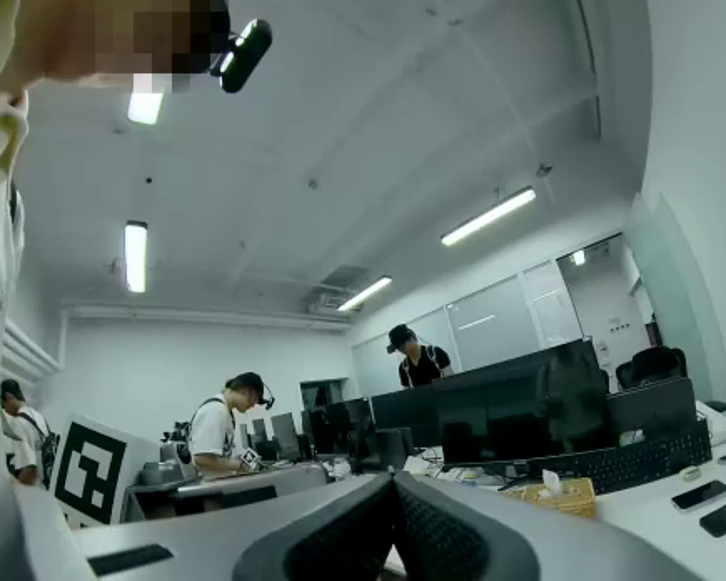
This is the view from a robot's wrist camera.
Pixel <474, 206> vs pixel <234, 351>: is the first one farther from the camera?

nope

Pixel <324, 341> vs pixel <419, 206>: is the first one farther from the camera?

yep

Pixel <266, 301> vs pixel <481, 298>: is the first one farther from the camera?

yep

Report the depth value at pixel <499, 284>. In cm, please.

306

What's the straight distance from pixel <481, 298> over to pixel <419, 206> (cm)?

150

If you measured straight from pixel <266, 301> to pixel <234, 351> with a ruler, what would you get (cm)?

100

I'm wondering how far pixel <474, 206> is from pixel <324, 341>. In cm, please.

354

